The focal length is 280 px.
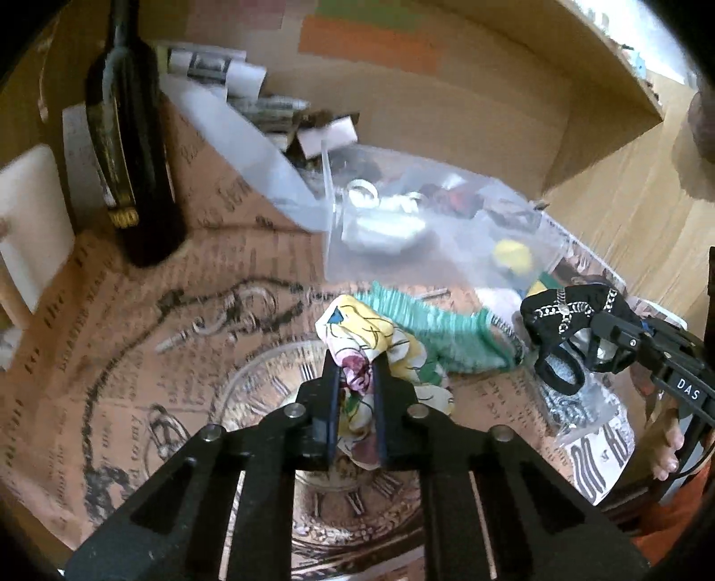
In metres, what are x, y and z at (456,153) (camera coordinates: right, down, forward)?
(0.172, -0.234, 0.409)

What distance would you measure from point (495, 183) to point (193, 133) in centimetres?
37.4

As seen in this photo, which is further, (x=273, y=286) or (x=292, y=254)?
(x=292, y=254)

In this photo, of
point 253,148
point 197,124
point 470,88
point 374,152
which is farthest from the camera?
point 470,88

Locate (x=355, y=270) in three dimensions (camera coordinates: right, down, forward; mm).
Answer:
(-1, -15, 217)

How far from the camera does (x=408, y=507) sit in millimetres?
101

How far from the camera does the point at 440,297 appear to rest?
0.232 metres

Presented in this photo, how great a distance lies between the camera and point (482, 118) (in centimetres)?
36.3

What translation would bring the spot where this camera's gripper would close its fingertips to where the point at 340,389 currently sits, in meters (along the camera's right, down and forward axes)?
(-0.006, 0.003, -0.032)

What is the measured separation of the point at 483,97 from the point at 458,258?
0.334m

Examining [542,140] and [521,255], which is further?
[542,140]

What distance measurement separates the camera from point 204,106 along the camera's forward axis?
0.620 ft

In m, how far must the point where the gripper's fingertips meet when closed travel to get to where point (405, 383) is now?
0.043

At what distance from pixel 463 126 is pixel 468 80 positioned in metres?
0.085

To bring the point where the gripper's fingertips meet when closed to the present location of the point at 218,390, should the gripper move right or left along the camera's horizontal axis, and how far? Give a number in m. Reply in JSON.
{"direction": "left", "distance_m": 0.076}

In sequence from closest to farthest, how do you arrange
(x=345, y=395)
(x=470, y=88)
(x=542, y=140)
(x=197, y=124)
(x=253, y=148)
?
(x=345, y=395)
(x=197, y=124)
(x=253, y=148)
(x=470, y=88)
(x=542, y=140)

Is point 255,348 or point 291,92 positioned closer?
point 255,348

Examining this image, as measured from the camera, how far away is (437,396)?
4.53 inches

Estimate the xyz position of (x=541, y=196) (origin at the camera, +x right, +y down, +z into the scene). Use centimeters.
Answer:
(39.9, -19.8, 46.8)

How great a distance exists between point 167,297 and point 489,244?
0.267 meters

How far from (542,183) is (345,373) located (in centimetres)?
59.3

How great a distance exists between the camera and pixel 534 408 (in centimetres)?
15.4

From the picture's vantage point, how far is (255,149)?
239 mm

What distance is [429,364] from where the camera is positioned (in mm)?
130

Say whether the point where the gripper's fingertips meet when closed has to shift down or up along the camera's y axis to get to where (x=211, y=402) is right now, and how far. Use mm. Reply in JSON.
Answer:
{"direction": "down", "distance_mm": 26}

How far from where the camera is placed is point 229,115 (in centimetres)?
20.8

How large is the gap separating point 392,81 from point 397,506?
1.519ft
